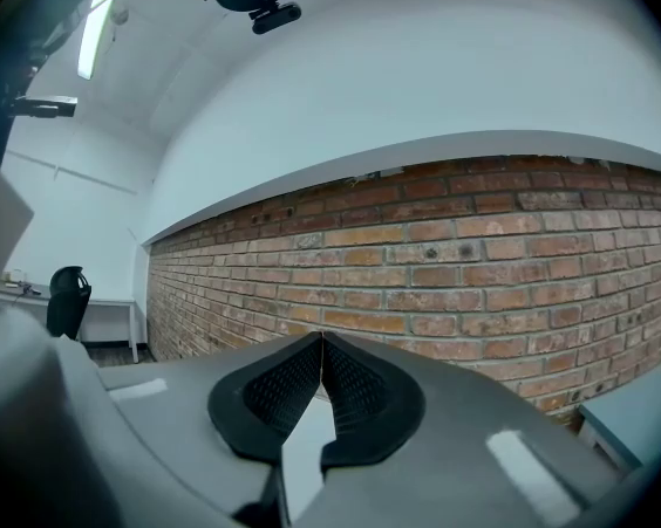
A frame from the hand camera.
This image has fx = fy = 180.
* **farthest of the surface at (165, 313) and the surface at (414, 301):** the surface at (165, 313)
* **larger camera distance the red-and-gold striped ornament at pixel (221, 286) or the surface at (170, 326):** not in frame
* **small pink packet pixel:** no small pink packet visible
